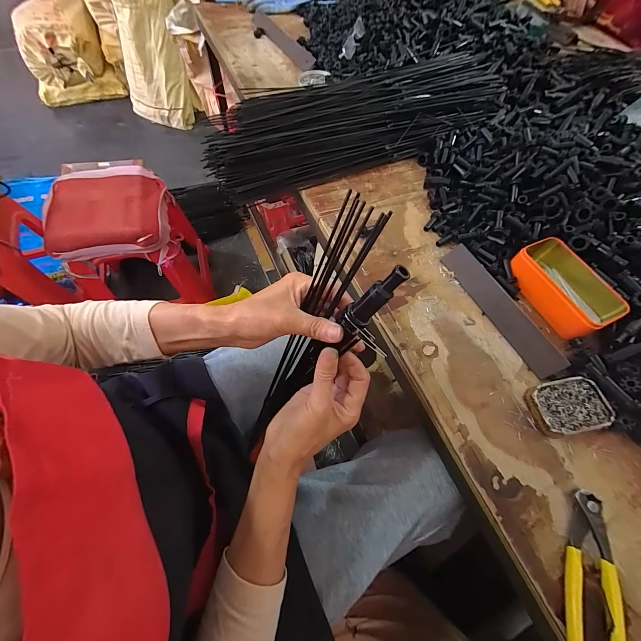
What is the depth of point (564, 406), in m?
0.353
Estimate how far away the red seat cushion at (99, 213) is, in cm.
88.8
